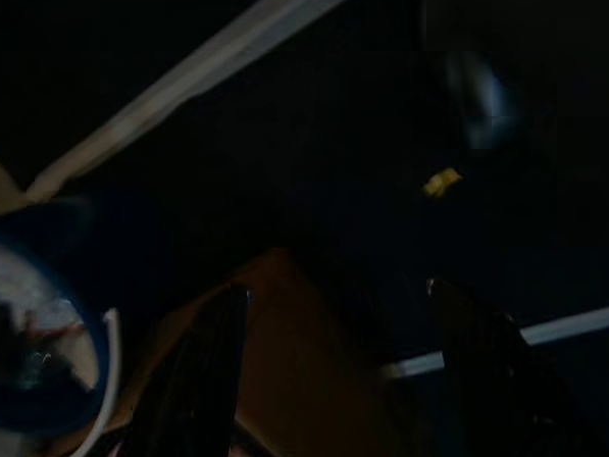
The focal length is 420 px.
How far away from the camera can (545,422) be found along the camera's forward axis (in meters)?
0.06

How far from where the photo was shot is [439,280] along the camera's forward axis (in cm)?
10.3

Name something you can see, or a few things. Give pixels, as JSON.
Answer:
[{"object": "blue-rimmed round container", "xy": [31, 333]}]

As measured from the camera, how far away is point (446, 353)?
107 millimetres

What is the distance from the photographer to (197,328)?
3.34 inches

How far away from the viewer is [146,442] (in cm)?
6.2

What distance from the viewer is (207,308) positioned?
0.301 feet

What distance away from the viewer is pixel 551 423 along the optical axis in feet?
0.21

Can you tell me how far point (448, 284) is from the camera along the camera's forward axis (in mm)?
101
